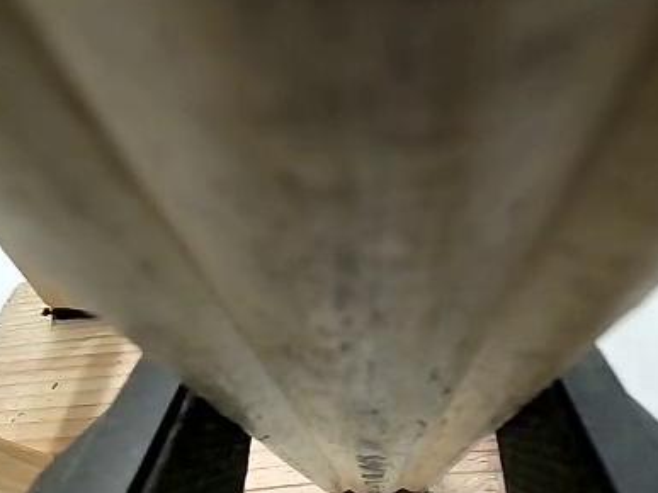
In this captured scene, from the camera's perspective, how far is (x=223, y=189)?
38 mm

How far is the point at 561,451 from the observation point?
0.06m

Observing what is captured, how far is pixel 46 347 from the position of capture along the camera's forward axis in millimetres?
225

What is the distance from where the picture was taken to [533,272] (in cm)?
4.5

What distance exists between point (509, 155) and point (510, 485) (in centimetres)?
6.5

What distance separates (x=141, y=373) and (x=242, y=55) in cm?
5.3

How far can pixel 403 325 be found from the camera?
51 millimetres

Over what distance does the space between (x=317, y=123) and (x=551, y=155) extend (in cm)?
1.6

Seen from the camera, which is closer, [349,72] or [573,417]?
[349,72]

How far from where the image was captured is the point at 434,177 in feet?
0.12

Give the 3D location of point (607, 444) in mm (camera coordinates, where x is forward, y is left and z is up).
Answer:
(57, -32, -23)

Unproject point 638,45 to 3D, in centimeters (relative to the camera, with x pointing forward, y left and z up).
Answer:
(3.1, -1.8, 1.2)

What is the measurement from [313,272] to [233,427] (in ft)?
0.15

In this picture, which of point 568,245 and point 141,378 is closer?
point 568,245

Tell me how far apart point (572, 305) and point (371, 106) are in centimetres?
3.0

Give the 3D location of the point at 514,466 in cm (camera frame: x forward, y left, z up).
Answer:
(7.7, -2.9, -3.5)

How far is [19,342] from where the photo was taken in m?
0.23

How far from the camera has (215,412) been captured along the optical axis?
0.07m

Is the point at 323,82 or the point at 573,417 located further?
the point at 573,417

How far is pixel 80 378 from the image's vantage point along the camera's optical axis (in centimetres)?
20.8
